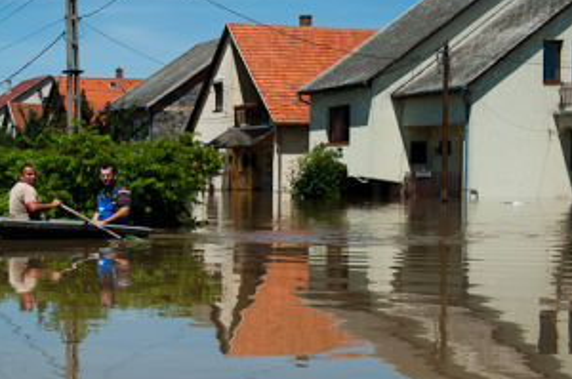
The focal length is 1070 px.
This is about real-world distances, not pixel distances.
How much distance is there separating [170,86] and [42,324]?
167 feet

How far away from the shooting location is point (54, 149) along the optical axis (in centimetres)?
2062

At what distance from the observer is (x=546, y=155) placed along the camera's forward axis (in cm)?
3856

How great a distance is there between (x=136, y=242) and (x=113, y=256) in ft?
7.00

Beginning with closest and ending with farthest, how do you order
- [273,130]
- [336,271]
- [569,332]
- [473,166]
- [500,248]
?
[569,332] → [336,271] → [500,248] → [473,166] → [273,130]

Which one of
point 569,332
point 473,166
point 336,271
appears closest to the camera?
point 569,332

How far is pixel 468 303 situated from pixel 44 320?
171 inches

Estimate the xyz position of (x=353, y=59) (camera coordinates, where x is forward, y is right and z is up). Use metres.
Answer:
(44.43, 2.73, 5.31)

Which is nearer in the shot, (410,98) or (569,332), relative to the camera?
(569,332)

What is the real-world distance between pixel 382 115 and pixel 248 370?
34279mm

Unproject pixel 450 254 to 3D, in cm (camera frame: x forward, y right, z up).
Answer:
(1715, 257, -102)

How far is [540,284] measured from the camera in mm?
12983

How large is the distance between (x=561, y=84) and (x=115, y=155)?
22.1 m

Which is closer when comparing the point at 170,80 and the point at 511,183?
the point at 511,183

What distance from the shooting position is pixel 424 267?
14895 millimetres

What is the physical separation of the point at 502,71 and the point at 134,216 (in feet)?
65.3

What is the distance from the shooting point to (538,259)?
1631cm

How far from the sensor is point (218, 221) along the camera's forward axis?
26.3 meters

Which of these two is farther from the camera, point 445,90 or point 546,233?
point 445,90

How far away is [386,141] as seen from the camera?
135 feet

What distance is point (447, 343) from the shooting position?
8.66m

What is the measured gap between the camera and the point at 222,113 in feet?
171

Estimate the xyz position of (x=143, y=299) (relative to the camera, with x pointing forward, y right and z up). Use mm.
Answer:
(11031, -1479, -1155)
